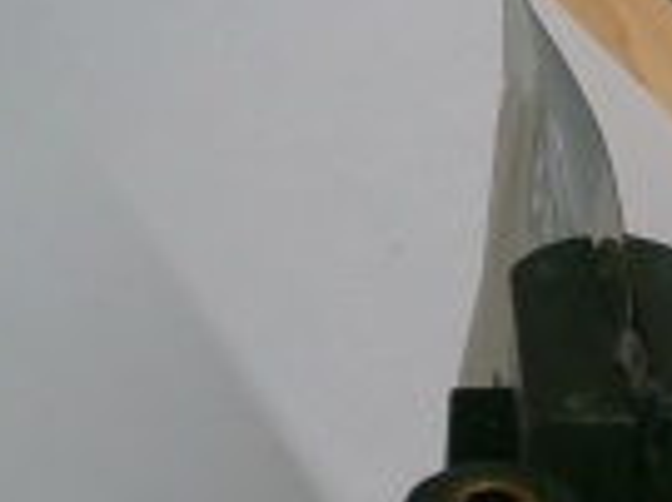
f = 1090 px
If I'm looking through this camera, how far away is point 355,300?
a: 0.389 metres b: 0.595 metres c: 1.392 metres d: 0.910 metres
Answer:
a
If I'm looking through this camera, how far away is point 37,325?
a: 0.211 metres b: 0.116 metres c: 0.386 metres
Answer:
c
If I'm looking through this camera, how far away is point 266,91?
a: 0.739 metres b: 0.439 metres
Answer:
b
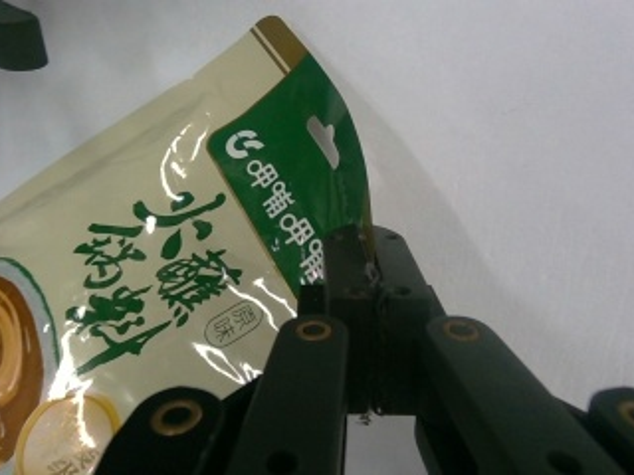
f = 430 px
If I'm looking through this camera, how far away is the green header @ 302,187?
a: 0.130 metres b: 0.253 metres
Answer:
a
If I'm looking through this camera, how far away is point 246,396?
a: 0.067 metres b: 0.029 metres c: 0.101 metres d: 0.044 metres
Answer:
a
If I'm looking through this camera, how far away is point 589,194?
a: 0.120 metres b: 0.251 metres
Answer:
a
